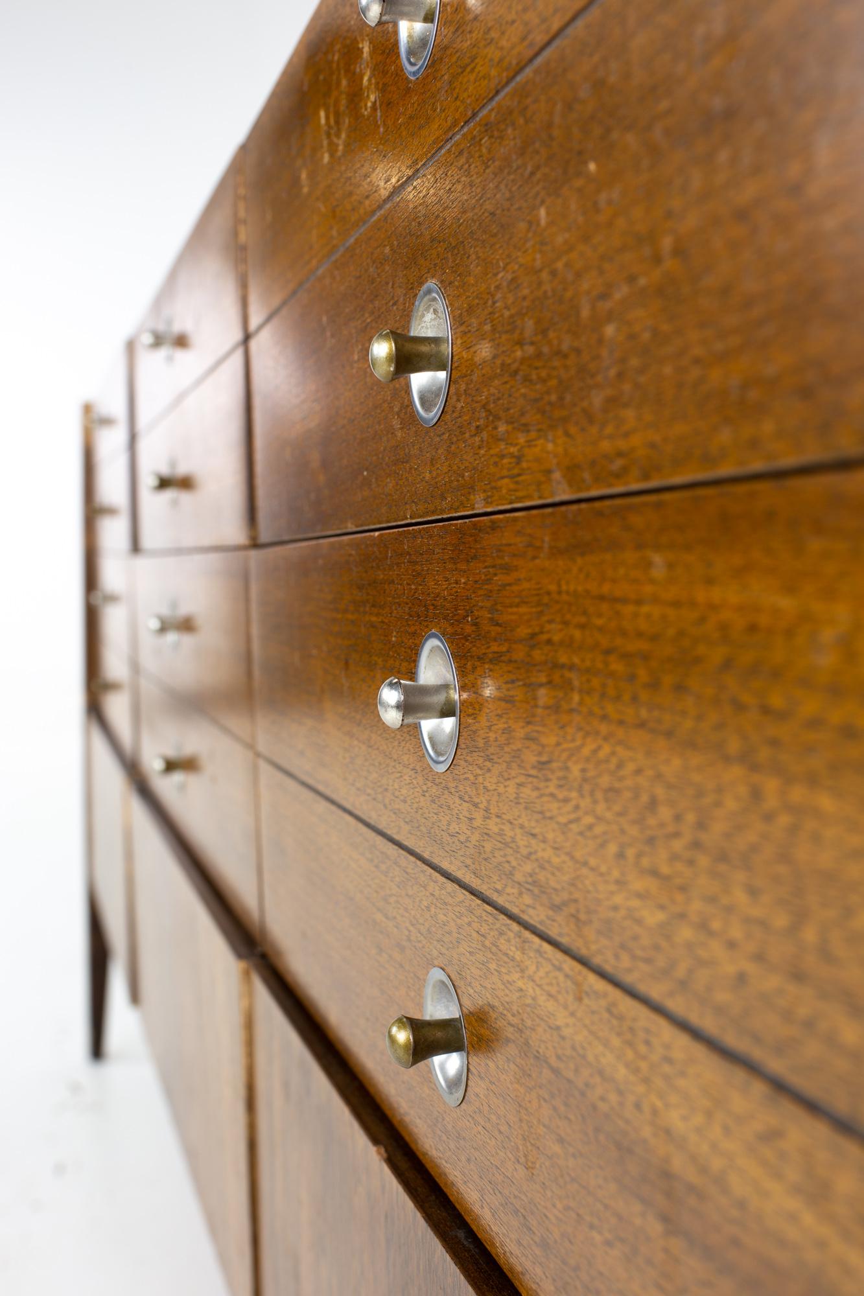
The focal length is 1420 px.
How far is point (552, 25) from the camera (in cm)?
51.4
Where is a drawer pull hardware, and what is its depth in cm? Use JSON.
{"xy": [419, 354], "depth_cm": 57.9}
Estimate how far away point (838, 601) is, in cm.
44.2
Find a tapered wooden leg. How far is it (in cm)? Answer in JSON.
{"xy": [96, 981], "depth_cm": 163.6}
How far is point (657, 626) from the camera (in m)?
0.489
